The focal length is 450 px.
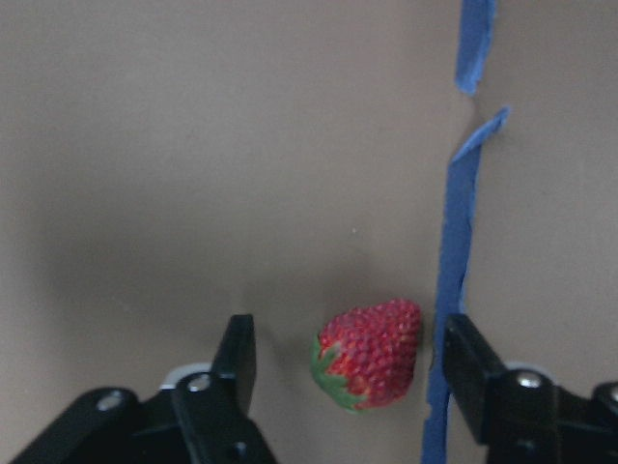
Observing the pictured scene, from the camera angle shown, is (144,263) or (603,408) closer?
(603,408)

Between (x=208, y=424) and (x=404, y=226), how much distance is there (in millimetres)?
86

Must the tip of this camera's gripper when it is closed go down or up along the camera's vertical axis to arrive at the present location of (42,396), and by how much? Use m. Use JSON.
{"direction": "down", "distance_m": 0.022}

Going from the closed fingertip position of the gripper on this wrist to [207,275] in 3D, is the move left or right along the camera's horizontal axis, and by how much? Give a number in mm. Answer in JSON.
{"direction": "left", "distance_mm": 48}

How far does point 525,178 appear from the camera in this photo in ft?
0.47

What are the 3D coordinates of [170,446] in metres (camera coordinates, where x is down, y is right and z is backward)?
(0.045, -0.031, -0.094)

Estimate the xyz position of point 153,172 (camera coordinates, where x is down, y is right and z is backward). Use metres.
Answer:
(-0.018, -0.052, -0.142)

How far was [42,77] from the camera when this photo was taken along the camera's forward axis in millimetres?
135

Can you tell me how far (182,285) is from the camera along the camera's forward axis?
0.500 feet

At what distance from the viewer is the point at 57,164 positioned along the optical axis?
0.466 ft

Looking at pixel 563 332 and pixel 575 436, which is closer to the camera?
pixel 575 436

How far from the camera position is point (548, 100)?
136mm

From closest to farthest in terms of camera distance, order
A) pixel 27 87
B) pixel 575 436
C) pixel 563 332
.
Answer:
pixel 575 436, pixel 27 87, pixel 563 332

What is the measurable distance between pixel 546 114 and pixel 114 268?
0.480 feet

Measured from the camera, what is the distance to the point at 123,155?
0.14m

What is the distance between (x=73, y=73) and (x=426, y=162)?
110 mm

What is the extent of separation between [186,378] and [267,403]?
6.2 cm

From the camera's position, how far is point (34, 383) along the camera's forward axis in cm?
16.3

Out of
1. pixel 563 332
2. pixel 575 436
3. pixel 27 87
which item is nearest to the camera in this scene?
pixel 575 436

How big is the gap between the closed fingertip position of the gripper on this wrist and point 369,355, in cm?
2.6

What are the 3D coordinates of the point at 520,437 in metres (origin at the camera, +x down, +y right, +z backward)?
(0.038, 0.037, -0.082)

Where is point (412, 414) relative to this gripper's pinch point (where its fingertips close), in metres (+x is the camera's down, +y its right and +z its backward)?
(0.029, 0.024, -0.006)

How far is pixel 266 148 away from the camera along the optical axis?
0.14m

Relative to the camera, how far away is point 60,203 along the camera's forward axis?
145 mm

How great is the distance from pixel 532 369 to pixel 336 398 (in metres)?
0.06

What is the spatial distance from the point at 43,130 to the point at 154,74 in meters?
0.04
